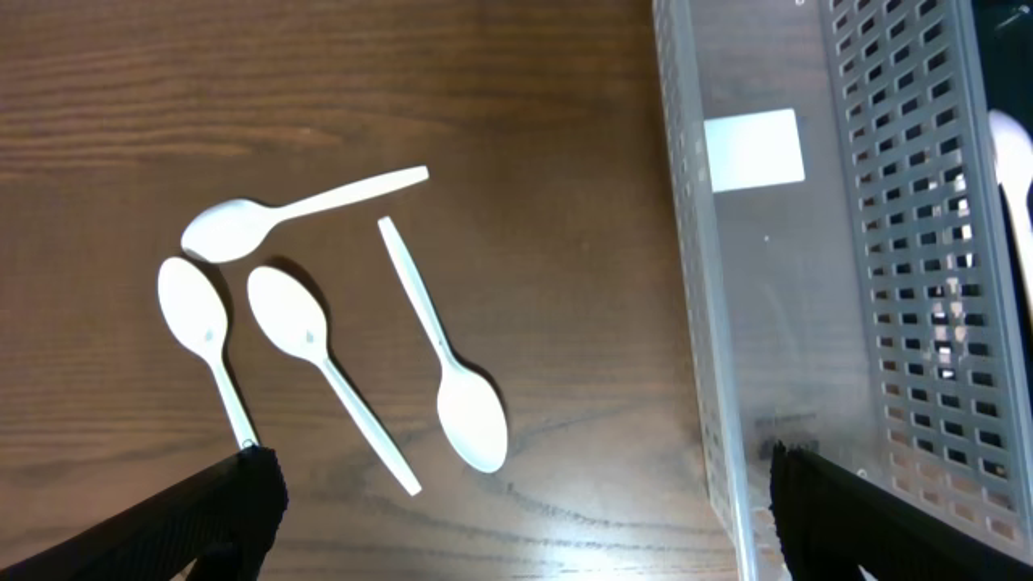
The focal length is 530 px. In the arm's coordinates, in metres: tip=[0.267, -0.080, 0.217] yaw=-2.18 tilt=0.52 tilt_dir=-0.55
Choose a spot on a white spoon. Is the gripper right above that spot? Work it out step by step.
White spoon: at (188, 297)
Spot straight below the gripper: (531, 369)
Error right in the picture ≈ -0.218 m
Error up in the picture ≈ 0.043 m
Picture right, in the arm's axes = (cos(yaw), sin(yaw)) = (cos(-2.18), sin(-2.18)) = (-0.572, -0.820)
Picture up, in the arm's axes = (-sin(yaw), cos(yaw)) = (0.820, -0.572)
Move = error right * picture right + error up * picture up = -0.218 * (-0.572, -0.820) + 0.043 * (0.820, -0.572) = (0.160, 0.154) m
New position = tip + move = (0.267, -0.080) + (0.160, 0.154) = (0.427, 0.074) m
Length of the move = sqrt(0.160^2 + 0.154^2) = 0.222 m
Lined up (within 0.02 m)? 0.222 >= 0.02, so no
